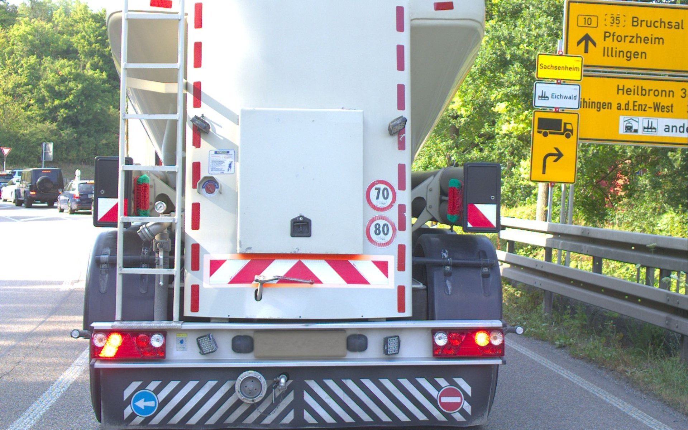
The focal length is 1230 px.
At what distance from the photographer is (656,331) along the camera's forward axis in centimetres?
1082

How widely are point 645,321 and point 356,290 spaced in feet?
13.9

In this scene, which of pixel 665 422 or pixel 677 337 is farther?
pixel 677 337

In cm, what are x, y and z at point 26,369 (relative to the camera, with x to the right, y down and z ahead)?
(-262, 131, 1021)

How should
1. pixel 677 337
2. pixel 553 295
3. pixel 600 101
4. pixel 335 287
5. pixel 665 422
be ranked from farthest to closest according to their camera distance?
pixel 600 101 > pixel 553 295 > pixel 677 337 > pixel 665 422 > pixel 335 287

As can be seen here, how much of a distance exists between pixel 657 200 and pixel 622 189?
4.36 metres

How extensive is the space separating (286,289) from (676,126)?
38.9ft

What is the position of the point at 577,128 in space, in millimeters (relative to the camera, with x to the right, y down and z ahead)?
(2928, -1010, 15280)

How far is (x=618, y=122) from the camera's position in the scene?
17.6 meters

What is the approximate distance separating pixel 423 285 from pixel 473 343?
4.35 ft

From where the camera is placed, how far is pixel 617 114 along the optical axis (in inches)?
692

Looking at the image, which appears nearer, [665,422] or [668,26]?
[665,422]

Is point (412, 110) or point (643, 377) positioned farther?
point (643, 377)

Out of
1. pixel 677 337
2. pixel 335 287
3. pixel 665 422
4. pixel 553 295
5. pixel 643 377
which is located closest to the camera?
pixel 335 287

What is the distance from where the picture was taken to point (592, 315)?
1245 centimetres

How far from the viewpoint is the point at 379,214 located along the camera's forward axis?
7198mm

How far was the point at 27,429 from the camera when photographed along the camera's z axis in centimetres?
766

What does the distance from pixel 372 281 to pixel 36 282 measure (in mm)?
12926

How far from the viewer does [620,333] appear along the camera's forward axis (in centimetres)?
1036

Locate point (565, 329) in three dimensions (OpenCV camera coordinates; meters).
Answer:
(2.30, 1.21, 12.60)

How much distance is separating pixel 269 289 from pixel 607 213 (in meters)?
25.2

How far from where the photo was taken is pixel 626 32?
17602mm

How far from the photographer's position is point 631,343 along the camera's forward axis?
11.4 meters
